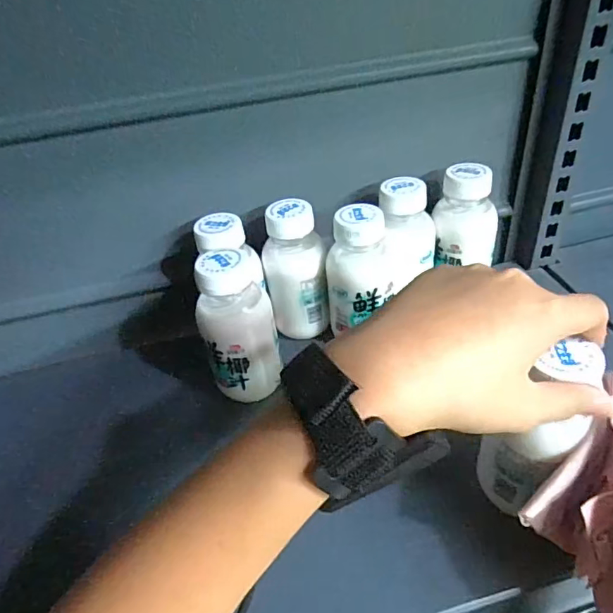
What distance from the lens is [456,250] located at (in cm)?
44.7

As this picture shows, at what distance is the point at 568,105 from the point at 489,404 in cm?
33.4

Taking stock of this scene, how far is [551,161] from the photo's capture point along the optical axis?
17.80 inches

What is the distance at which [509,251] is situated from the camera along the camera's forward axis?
534 millimetres

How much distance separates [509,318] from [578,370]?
7.0 cm

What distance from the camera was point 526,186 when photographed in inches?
19.07

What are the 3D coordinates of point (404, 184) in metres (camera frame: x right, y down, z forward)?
(0.084, -0.105, 0.424)

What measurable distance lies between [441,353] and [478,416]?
0.034 metres

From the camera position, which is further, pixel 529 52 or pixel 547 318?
pixel 529 52

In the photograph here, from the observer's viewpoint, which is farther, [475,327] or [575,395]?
[575,395]

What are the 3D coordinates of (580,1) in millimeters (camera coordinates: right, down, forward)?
(210, -234, 379)

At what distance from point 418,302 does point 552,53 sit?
32.4cm

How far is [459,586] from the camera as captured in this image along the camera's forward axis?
0.303 metres

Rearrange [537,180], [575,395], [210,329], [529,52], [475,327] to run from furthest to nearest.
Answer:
1. [537,180]
2. [529,52]
3. [210,329]
4. [575,395]
5. [475,327]

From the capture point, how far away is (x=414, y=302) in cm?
21.7

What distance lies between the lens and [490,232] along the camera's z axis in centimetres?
45.4

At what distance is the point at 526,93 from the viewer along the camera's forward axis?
17.26 inches

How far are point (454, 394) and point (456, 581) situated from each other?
0.177m

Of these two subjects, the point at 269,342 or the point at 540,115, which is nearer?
the point at 269,342

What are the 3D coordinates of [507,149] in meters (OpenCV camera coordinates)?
(0.193, -0.151, 0.474)

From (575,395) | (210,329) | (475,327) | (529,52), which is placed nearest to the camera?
(475,327)

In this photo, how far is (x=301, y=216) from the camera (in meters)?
0.410

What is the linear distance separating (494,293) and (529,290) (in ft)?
0.053
